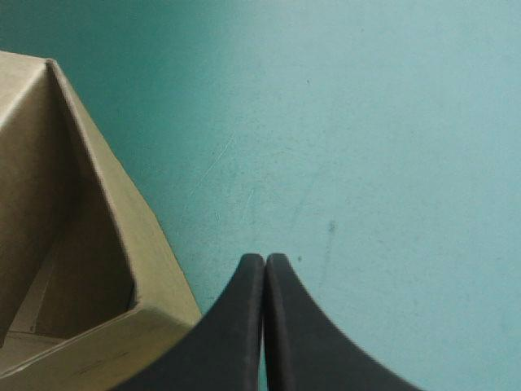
- Is it an upward or downward move in the gripper's image to point at the box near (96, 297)?
A) up B) down
- B
- Along the gripper's axis, how far is the box ahead of the jaws?
A) 23.3 cm B) 38.5 cm C) 63.7 cm D) 14.0 cm
- D
- how much do we shift the wrist sideways to center the fingers on the box
A) left 12.0 cm B) right 12.0 cm
- A
